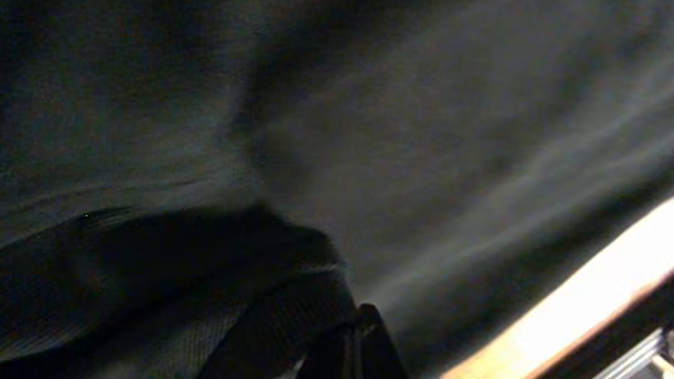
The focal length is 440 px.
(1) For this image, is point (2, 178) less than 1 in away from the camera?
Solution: nope
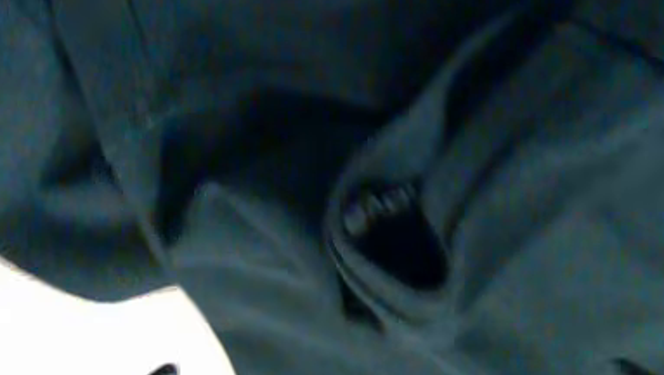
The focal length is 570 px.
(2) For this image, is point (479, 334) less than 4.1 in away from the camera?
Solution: nope
